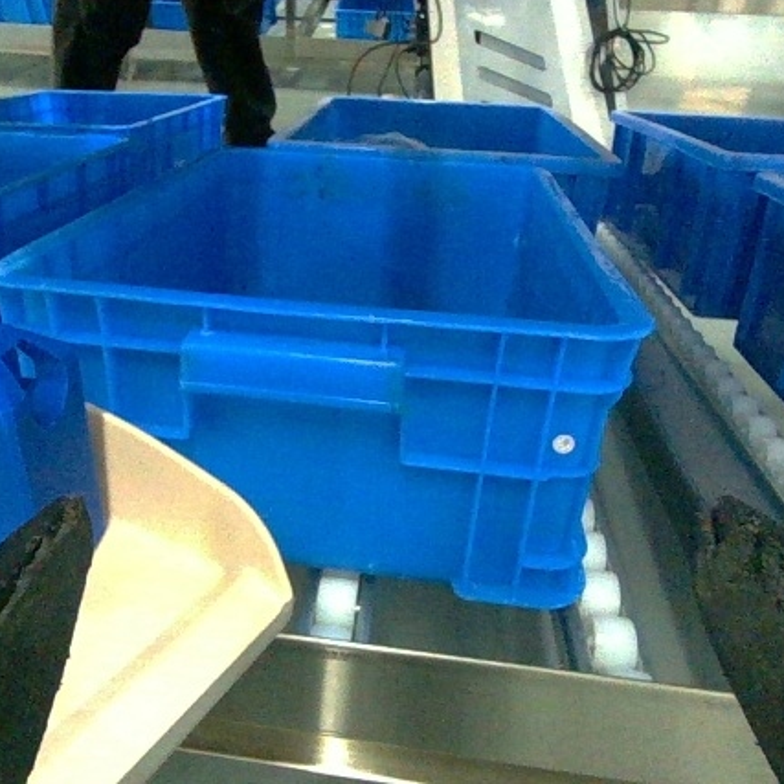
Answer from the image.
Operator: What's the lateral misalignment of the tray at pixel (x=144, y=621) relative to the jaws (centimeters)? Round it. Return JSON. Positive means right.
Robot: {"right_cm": -7}
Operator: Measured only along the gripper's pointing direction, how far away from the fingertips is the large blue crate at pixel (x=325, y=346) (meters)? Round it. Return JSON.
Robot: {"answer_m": 0.22}
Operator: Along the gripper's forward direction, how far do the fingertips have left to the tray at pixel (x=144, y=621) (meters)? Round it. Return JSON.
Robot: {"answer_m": 0.09}
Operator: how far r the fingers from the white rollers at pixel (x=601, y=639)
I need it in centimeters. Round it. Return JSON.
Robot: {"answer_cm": 33}
